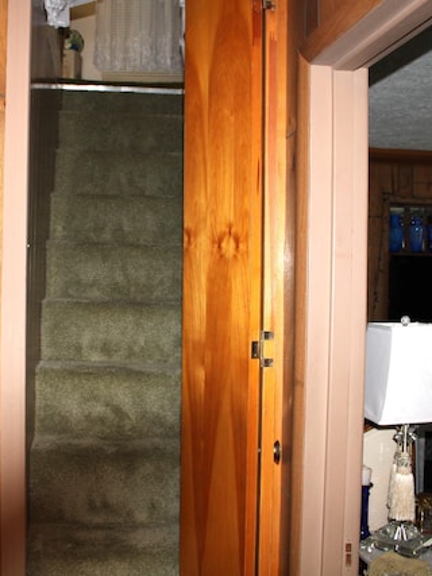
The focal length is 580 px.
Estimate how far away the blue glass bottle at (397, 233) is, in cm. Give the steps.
Endpoints: (396, 213), (397, 252)
True span ≈ 29.9 cm
Span in pixels = √((397 - 396)² + (252 - 213)²) = 39 px
Distance = focal length × true span / span in pixels = 580 × 29.9 / 39 = 444.7 cm
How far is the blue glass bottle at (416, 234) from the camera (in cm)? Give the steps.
Endpoints: (416, 215), (415, 252)
True span ≈ 28.0 cm
Span in pixels = √((416 - 415)² + (252 - 215)²) = 37 px
Distance = focal length × true span / span in pixels = 580 × 28.0 / 37 = 438.9 cm
